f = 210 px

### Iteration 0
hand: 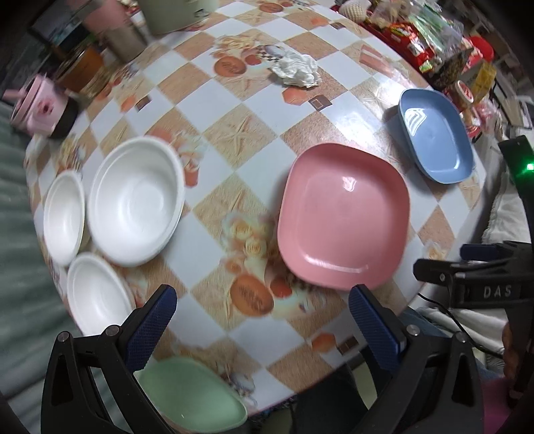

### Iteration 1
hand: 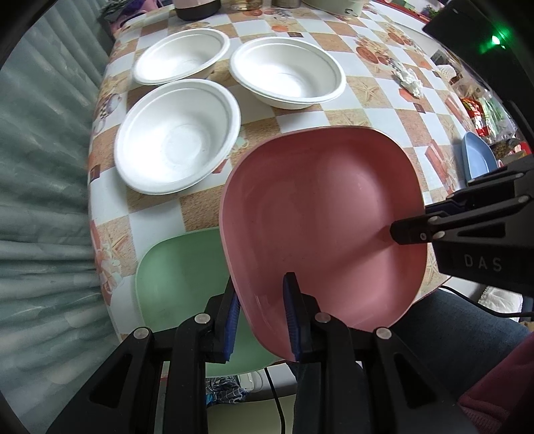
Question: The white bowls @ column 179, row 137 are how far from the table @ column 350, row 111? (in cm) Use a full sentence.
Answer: The segment joining the table @ column 350, row 111 and the white bowls @ column 179, row 137 has a length of 19.2 centimetres.

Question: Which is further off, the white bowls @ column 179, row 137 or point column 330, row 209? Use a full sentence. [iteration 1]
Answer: Between point column 330, row 209 and the white bowls @ column 179, row 137, the one that lies farther from the camera is the white bowls @ column 179, row 137.

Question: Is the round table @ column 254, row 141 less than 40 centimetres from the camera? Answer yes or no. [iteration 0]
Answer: yes

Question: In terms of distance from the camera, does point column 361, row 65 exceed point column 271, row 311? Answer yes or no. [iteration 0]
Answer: yes

